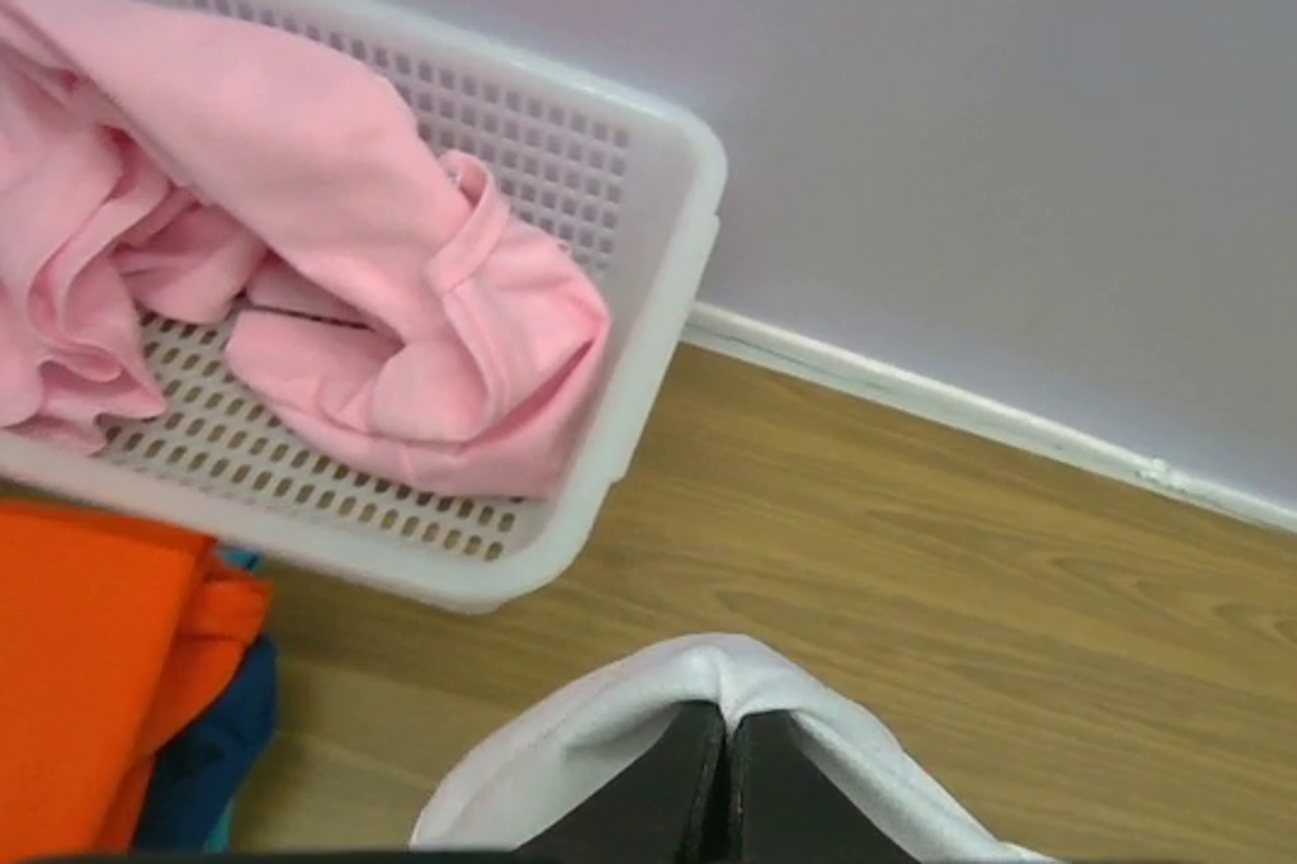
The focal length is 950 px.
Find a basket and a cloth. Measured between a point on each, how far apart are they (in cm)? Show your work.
Basket: pixel (601, 163), depth ≈ 44.5 cm
Cloth: pixel (170, 182), depth ≈ 41.4 cm
Difference across the image ≈ 18.7 cm
Depth difference = 44.5 - 41.4 = 3.1 cm
Distance = sqrt(difference across the image^2 + depth difference^2) = sqrt(18.7^2 + 3.1^2) = 19.0 cm
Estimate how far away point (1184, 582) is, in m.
0.496
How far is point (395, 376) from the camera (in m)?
0.395
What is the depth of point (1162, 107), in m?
0.372
